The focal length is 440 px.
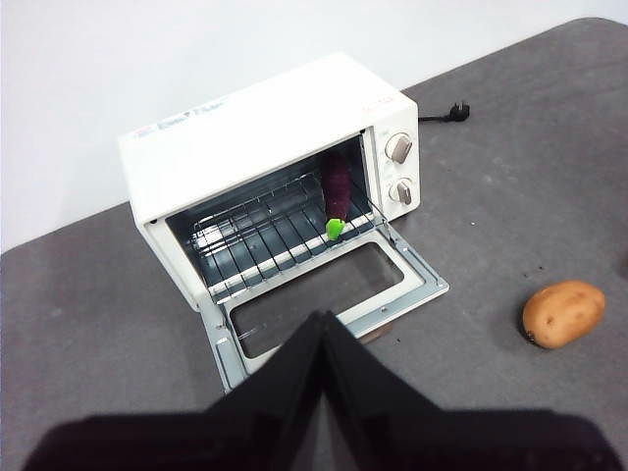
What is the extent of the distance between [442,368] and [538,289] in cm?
16.6

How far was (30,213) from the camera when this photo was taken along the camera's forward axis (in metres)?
0.820

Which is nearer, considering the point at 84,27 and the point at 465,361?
the point at 465,361

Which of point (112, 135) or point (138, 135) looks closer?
point (138, 135)

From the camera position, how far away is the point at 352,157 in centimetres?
62.5

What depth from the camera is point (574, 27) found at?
3.305 feet

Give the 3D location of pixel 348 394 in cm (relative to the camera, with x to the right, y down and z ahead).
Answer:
(0.5, 3.0, 8.4)

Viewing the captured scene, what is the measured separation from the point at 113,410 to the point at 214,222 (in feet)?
0.971

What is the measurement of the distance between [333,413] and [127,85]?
2.565ft

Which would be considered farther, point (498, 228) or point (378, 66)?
point (378, 66)

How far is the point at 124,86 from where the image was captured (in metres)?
0.750

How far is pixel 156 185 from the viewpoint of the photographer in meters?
0.525

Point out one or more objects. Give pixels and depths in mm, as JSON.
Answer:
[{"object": "eggplant", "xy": [339, 191], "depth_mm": 598}]

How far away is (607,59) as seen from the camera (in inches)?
35.27

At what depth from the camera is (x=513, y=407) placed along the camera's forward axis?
0.476 metres

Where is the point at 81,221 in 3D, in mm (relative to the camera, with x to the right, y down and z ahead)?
(-457, -29, 855)

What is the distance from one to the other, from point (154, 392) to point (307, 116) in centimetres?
40.3

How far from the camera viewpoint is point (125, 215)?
0.842 metres
